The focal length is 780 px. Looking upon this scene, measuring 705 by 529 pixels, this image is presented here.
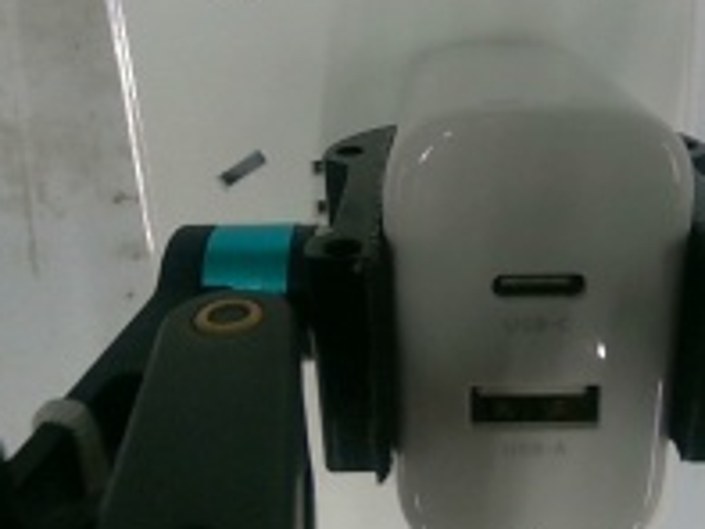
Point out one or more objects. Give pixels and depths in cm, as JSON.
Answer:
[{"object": "white charger", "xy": [531, 327], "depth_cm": 7.7}]

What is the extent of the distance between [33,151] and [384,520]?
0.09 m

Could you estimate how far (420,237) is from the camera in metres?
0.08

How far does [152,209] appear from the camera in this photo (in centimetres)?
12.3

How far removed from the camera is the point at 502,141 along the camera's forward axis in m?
0.07

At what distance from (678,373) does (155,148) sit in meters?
0.08

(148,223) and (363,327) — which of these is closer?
(363,327)

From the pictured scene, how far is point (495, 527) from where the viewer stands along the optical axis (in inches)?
3.41

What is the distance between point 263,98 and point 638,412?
0.07 m

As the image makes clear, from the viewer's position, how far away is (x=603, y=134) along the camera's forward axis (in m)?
0.07

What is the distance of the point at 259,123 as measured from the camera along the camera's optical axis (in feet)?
0.38

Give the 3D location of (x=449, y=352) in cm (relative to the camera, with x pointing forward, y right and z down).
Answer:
(7.9, 1.0, 0.9)

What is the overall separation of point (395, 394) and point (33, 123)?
9.9cm

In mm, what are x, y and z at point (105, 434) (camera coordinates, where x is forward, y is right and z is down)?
(70, -21, 14)

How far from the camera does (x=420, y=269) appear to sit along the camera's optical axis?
7.7cm

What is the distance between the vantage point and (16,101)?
0.483 feet

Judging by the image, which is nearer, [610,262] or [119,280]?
[610,262]

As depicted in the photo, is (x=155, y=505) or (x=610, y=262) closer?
(x=155, y=505)
